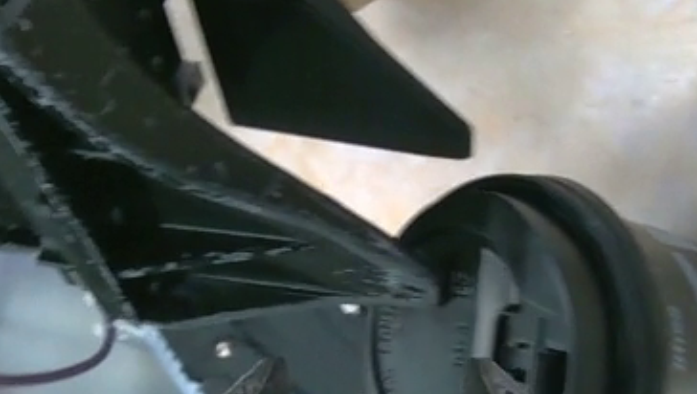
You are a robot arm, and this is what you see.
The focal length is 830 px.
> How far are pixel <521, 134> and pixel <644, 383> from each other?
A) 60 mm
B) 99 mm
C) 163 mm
C) 163 mm
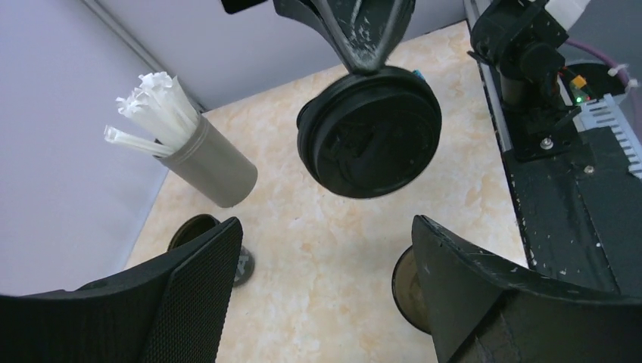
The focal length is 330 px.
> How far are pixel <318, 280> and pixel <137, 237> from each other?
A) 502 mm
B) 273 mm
A) 502 mm
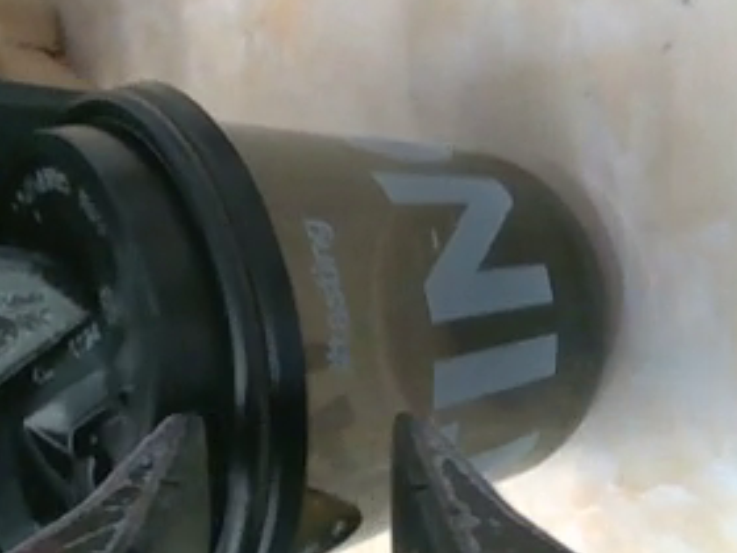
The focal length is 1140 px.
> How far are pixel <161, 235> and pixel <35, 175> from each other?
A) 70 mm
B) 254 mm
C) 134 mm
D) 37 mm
D) 37 mm
